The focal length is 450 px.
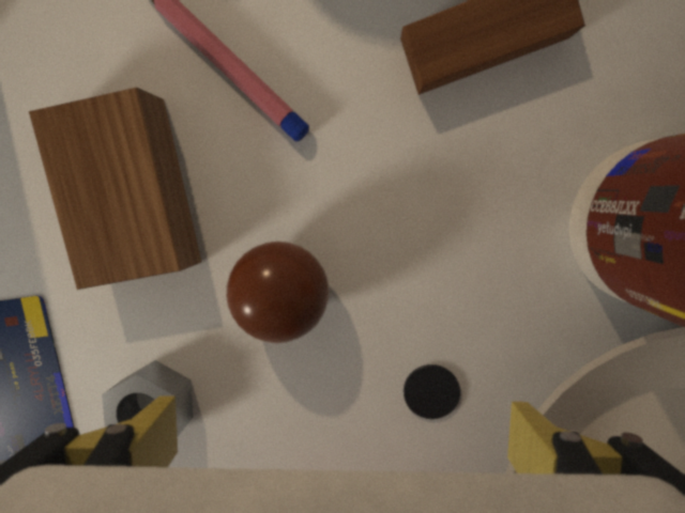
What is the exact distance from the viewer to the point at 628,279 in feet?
0.48

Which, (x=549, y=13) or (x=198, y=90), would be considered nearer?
(x=549, y=13)

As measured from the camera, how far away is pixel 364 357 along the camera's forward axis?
19.7cm

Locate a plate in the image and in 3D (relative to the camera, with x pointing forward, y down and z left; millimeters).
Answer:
(628, 395), at (188, 59, -121)

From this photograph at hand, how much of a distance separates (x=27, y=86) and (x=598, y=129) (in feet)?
0.78

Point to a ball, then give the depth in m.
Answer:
[277, 292], 0.155 m

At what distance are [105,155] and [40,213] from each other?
0.06 metres

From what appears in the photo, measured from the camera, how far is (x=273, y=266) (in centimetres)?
15.8

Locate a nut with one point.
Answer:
[152,385]

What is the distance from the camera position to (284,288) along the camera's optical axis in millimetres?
156

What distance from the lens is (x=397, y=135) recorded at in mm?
183

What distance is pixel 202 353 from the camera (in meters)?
0.20

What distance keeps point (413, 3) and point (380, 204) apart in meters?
0.08

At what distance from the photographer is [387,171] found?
0.18 m

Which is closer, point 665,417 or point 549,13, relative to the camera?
point 549,13

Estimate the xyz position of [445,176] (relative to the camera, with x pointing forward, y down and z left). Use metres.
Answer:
(0.184, -0.033, -0.043)

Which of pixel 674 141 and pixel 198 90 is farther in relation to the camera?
pixel 198 90

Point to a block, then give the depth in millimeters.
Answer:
(117, 187), 170 millimeters

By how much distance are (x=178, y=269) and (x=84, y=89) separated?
90 millimetres

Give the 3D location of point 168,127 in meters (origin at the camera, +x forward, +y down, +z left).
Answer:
(0.186, -0.054, 0.073)

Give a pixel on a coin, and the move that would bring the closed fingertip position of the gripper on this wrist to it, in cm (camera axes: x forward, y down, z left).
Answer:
(431, 391), offset (5.9, 0.7, -3.9)

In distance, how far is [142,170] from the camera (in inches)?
6.65

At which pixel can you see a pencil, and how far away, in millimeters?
(232, 67), 176 millimeters
